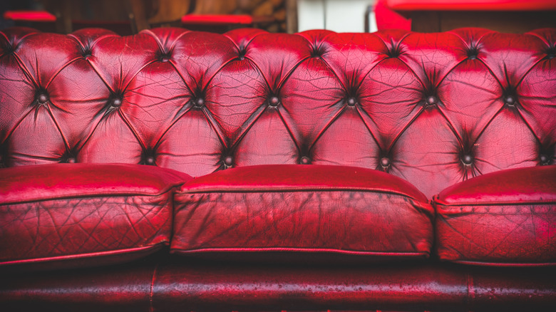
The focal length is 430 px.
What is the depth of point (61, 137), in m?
1.310
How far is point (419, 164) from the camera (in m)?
1.279
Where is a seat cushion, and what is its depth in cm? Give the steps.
Pixel: (303, 214)
Opposite edges: (174, 211), (431, 216)
Size in pixels = sqrt((431 - 174)^2 + (216 - 211)^2) = 257 px
Physical size: about 57.0 cm
Depth = focal length * physical size / size in pixels = 430 * 57.0 / 257 = 95.4 cm
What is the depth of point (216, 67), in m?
1.351
